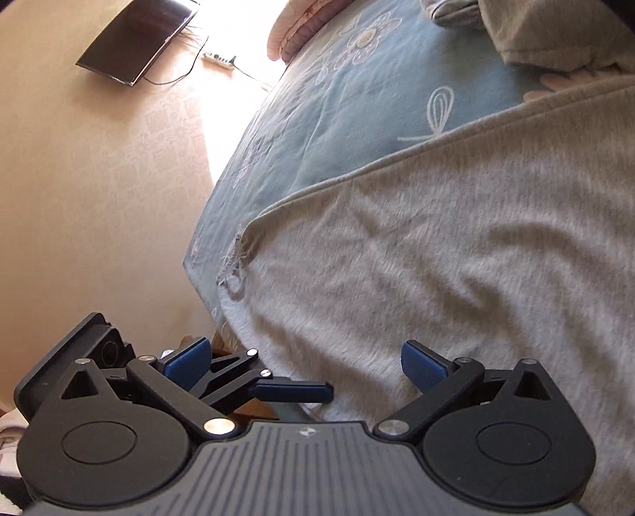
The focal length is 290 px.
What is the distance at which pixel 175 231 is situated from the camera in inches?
57.35

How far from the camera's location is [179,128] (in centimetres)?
136.9

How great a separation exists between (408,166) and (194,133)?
154.9 centimetres

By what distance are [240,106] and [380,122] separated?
1535 mm

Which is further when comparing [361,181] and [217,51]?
[217,51]

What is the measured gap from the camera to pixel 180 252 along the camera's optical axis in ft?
4.882

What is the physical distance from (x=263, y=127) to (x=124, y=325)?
4.191 ft

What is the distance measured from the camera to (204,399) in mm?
180

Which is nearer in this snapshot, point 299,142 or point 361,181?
point 361,181

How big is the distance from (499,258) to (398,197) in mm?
98

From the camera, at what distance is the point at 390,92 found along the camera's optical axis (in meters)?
0.265

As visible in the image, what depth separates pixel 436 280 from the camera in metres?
0.157

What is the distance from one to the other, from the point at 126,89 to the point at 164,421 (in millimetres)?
1822

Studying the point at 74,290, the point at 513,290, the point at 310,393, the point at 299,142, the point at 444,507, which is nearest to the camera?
the point at 444,507

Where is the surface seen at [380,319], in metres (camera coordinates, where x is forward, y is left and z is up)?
(0.184, -0.047, -0.029)

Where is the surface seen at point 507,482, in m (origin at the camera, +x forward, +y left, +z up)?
(0.033, -0.035, -0.037)

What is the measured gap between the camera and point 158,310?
4.809ft

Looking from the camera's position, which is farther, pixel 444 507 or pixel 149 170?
pixel 149 170

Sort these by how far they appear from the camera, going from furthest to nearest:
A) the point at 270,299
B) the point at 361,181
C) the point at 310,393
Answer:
the point at 270,299
the point at 361,181
the point at 310,393

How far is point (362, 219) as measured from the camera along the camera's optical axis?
234 millimetres

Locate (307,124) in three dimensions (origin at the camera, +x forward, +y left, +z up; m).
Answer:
(0.446, -0.001, 0.245)

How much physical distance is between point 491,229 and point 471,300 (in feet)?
0.129

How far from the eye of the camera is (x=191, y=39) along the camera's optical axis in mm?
1258
